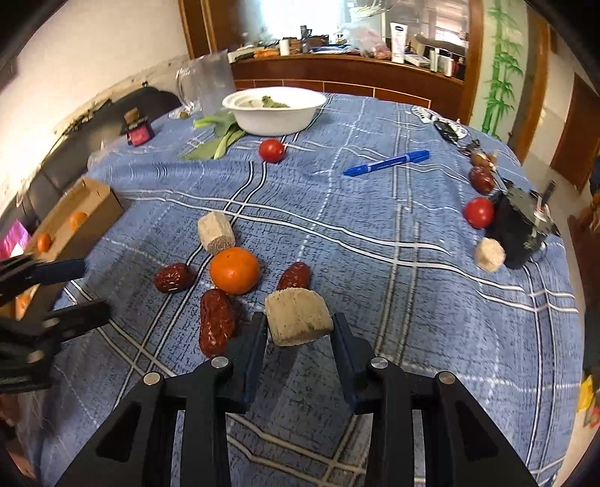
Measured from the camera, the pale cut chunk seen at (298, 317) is 101 mm away.
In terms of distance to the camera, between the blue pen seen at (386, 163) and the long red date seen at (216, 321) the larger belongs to the blue pen.
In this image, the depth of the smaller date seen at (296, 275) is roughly 144 mm.
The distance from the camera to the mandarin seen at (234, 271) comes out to 140 mm.
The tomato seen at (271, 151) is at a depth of 241 mm.
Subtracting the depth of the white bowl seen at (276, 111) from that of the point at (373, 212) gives -56 mm.
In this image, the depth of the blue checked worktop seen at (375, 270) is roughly 156 mm.
